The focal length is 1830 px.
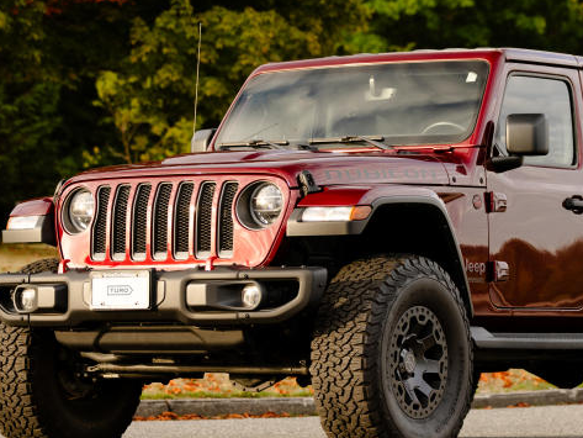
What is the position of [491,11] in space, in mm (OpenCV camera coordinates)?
(5100, -5292, 46482)

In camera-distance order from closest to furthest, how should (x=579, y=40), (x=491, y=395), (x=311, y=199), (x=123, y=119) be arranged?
(x=311, y=199)
(x=491, y=395)
(x=123, y=119)
(x=579, y=40)

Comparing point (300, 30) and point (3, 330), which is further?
point (300, 30)

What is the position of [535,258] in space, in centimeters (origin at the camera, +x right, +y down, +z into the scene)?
(136, 22, 1016)

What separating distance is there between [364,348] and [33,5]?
2149 cm

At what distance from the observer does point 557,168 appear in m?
10.4

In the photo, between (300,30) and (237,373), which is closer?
(237,373)

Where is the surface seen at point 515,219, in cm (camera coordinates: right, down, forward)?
(123, 0, 998)

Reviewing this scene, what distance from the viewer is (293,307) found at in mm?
8744

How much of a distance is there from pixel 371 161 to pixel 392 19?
37.4 m

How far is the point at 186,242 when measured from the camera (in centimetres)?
927

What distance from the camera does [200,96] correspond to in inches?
1133

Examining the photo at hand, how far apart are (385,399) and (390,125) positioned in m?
1.97

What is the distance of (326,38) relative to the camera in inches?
1247

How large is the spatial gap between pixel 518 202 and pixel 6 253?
65.3 feet

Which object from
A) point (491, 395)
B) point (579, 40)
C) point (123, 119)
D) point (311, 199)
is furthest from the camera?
point (579, 40)

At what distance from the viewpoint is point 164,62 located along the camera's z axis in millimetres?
29551

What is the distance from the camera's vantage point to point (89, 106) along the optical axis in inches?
1814

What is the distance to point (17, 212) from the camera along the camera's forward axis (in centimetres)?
1007

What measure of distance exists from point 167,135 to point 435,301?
780 inches

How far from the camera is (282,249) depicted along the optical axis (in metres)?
9.01

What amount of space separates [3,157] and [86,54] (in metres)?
11.6

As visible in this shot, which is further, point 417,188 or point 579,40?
point 579,40
